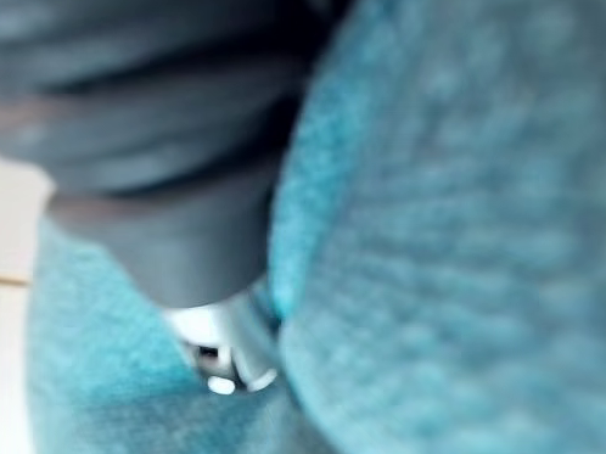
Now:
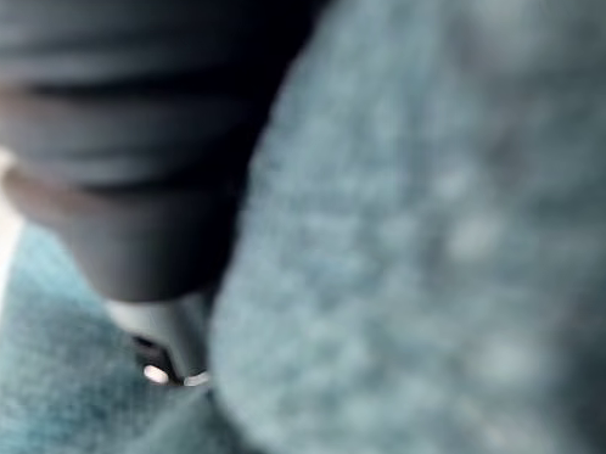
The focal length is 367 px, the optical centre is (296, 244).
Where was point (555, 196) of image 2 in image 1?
out of view
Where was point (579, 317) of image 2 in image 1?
out of view
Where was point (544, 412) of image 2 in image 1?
out of view
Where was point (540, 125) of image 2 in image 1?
out of view
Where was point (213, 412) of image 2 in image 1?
on the gripper
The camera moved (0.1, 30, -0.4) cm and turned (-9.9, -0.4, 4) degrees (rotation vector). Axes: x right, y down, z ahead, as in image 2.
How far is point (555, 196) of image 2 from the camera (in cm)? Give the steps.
Same point in image 1: out of view, so can't triangulate
Depth ≈ 3.2 cm
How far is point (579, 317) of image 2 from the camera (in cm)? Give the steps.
Same point in image 1: out of view, so can't triangulate
Depth ≈ 3.0 cm
